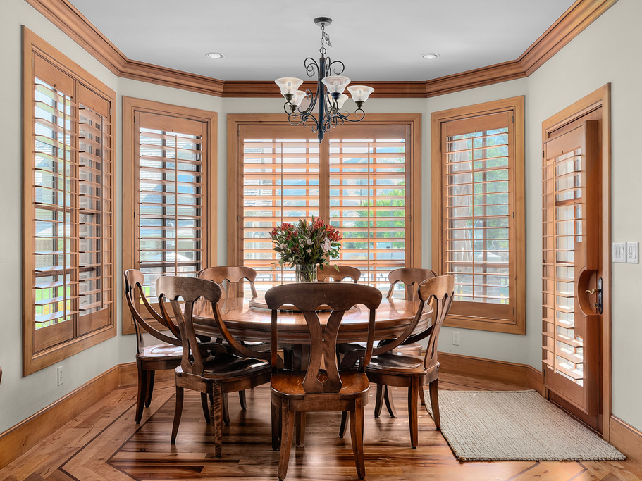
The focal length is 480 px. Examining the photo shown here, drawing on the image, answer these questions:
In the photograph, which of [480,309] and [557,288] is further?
[480,309]

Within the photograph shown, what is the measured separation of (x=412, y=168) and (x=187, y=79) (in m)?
2.30

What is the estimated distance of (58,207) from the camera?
321 centimetres

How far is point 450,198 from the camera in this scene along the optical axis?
15.0ft

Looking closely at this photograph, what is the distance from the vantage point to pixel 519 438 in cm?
295

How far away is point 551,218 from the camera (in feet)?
11.8

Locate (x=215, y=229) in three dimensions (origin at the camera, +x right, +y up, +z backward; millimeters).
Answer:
(-1018, 109, -4686)

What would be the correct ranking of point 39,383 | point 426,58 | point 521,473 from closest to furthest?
point 521,473, point 39,383, point 426,58

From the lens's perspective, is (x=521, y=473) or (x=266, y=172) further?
(x=266, y=172)

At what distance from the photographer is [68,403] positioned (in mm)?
3293

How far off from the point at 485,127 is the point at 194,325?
124 inches

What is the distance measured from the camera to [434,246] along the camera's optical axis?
466 centimetres

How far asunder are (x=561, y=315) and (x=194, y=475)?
2.63 metres

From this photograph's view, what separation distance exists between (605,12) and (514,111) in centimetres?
129

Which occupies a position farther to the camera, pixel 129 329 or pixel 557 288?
pixel 129 329

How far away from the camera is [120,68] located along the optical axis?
4.18 meters

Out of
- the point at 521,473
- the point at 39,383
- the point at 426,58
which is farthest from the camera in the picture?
the point at 426,58

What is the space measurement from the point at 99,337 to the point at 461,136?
3.61 meters

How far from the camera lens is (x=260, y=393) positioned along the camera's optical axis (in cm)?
394

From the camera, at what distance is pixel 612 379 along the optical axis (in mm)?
2881

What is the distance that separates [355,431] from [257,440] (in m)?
0.82

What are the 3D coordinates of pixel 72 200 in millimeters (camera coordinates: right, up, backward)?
(-1763, 285, -3438)

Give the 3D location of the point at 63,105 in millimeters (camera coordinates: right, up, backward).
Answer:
(-1759, 918, -3299)
